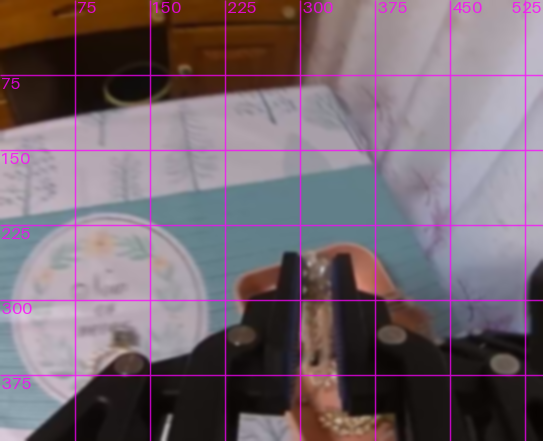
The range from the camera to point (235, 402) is 67mm.
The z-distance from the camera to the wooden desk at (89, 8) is 685mm.
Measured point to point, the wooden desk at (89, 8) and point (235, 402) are 914mm apart.
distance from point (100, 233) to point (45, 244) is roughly 68mm
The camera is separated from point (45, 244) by 346mm.
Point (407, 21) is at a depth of 503mm.
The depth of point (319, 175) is 435mm.
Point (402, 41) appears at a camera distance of 533mm.
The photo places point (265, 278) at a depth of 325mm.
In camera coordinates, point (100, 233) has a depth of 362mm.
